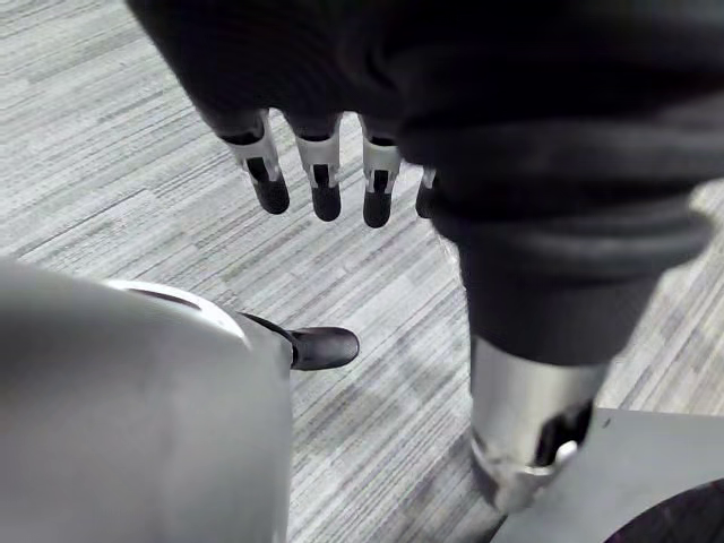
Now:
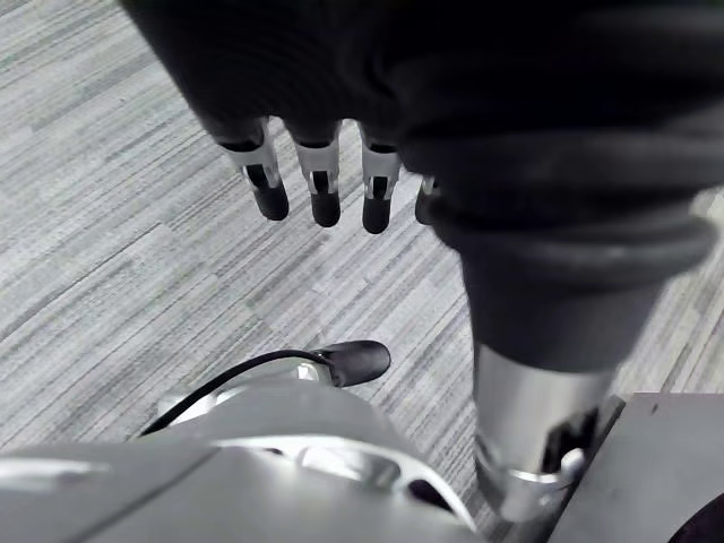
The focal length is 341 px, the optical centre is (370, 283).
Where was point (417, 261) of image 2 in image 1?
[397, 257]
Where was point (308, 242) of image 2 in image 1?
[291, 225]
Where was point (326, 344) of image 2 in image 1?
[297, 327]
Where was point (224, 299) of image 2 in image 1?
[201, 270]
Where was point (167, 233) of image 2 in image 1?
[152, 200]
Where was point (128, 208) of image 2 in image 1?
[115, 170]
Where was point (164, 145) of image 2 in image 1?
[159, 113]
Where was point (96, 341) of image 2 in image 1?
hidden
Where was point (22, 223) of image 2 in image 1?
[7, 173]
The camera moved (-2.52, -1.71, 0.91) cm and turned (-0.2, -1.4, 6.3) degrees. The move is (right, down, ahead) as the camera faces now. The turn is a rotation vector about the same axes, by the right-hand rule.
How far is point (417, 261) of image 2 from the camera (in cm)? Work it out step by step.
Same point in image 1: (397, 257)
Lens distortion: small
Corrected for the turn = (397, 257) rotated by (0.2, 1.4, -6.3) degrees = (402, 252)
Disparity in x = 402 - 417 = -15 px
Pixels from centre = 402 - 370 = 32 px
Depth = (focal length × move right - pixels from centre × move ahead) / disparity = (341 × (-2.52) - 32 × 0.91) / (-15) = (-859.32 - 29.12) / (-15) = -888.44 / (-15) = 59.2 cm
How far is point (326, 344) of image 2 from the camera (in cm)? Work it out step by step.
Same point in image 1: (297, 327)
Lens distortion: small
Corrected for the turn = (297, 327) rotated by (0.2, 1.4, -6.3) degrees = (311, 333)
Disparity in x = 311 - 326 = -15 px
Pixels from centre = 311 - 370 = -59 px
Depth = (focal length × move right - pixels from centre × move ahead) / disparity = (341 × (-2.52) - (-59) × 0.91) / (-15) = (-859.32 - (-53.69)) / (-15) = -805.63 / (-15) = 53.7 cm
